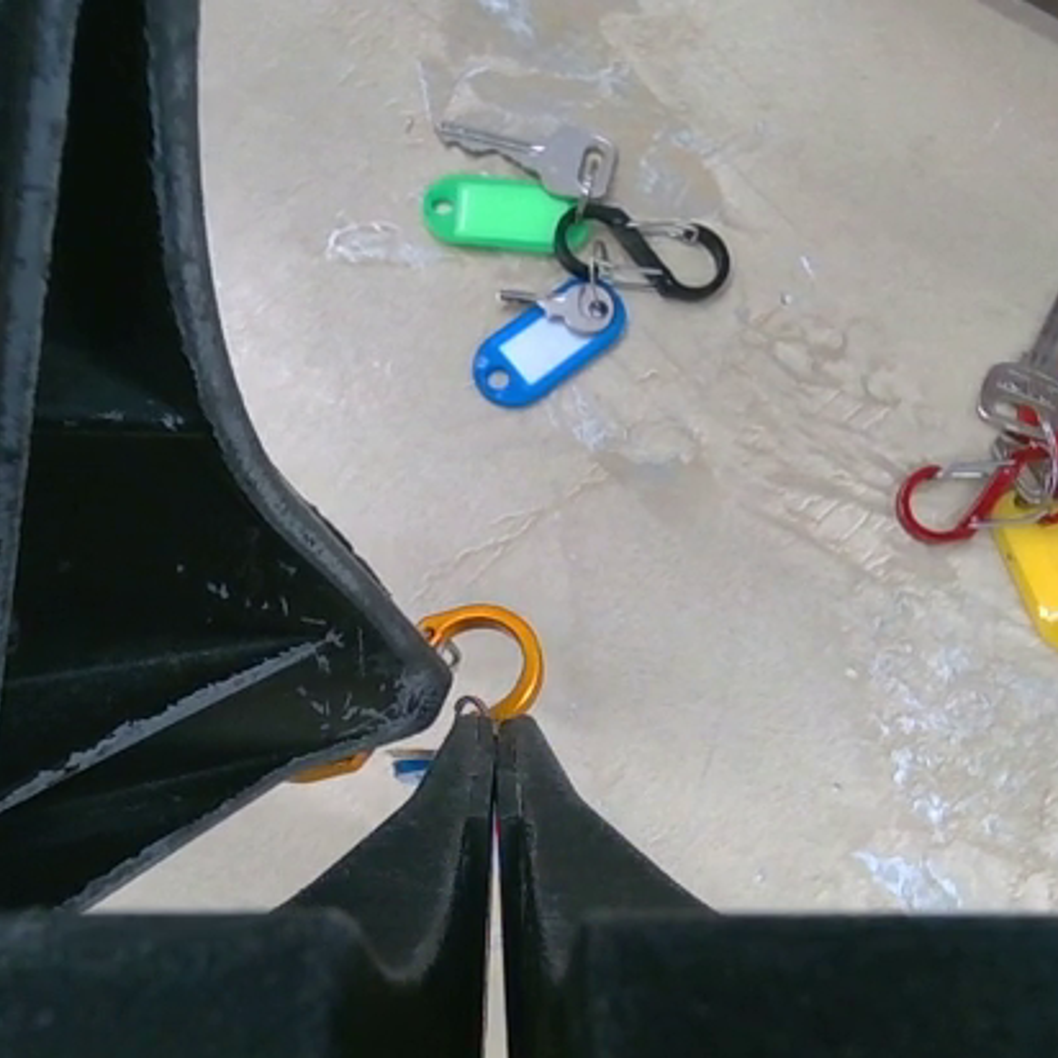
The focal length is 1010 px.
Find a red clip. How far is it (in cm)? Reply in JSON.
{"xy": [1007, 473], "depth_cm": 27.9}
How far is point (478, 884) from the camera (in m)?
0.09
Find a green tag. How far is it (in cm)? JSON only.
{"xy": [481, 211], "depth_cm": 28.7}
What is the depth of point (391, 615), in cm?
13.6
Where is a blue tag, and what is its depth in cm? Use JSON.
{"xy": [532, 353], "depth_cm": 28.4}
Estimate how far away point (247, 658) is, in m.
0.12
